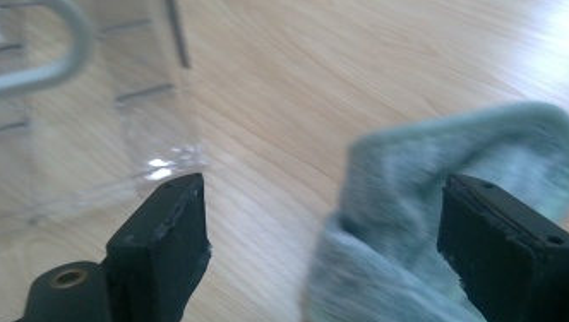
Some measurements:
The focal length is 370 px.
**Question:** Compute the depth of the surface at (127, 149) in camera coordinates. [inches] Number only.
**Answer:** 9.3

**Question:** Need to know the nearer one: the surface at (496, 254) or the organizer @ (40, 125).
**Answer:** surface at (496, 254)

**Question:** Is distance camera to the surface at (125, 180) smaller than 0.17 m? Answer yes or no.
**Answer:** no

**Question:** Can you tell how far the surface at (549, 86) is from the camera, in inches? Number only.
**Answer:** 10.9

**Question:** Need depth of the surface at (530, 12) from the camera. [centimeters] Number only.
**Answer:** 32.8

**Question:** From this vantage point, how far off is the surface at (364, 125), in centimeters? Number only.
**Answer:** 25.2

